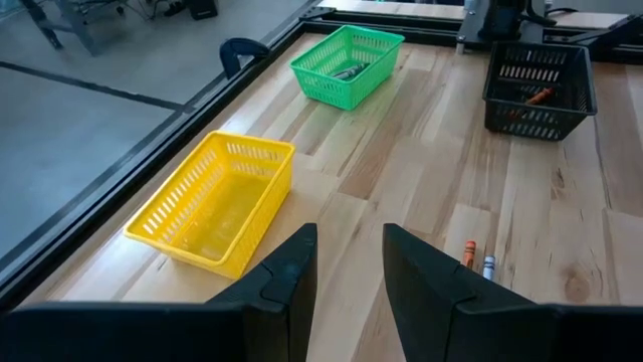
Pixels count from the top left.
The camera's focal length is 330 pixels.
In the pointing direction, the distance still to close between the jaws and the yellow bin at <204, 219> is 23 cm.
In the tool frame, the grey-white crayon at <489, 259>'s up/down displacement from the approach line is 11 cm down.
Pointing the fingers straight at the orange crayon at <469, 246> calls for a shift of 13 cm to the right and 10 cm down.
